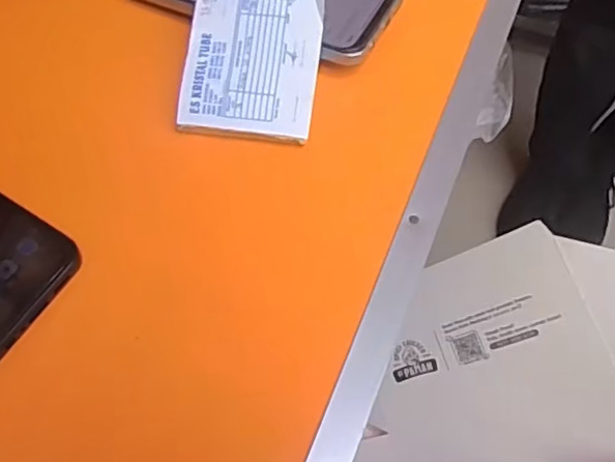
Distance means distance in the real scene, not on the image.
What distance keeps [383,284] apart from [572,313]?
0.754ft

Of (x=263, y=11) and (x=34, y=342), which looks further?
(x=263, y=11)

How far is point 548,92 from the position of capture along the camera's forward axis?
122.1cm

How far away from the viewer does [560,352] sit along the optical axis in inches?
17.95

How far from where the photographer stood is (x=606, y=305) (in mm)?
444

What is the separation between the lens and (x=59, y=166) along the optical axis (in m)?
0.316

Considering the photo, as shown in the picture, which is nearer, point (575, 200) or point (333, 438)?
point (333, 438)

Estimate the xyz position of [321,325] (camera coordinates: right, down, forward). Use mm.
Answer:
(8, 61, 370)

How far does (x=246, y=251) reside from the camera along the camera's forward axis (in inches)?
13.96

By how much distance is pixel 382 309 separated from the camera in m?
0.284

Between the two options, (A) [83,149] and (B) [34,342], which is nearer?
(B) [34,342]

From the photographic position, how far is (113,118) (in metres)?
0.353

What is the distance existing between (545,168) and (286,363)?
1.060 meters

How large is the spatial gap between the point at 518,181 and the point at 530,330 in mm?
928

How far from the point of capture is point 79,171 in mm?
317

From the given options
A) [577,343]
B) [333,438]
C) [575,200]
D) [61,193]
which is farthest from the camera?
[575,200]

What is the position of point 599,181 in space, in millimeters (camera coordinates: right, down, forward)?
(592, -96, 1302)

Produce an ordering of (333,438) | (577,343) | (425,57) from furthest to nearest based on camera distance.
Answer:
(577,343)
(425,57)
(333,438)

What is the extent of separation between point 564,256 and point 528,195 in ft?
2.944

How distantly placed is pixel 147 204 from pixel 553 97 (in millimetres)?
1084

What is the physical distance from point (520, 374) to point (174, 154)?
1.031ft

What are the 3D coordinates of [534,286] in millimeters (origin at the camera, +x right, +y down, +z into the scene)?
(171, 44, 469)

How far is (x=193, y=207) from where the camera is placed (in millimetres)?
336
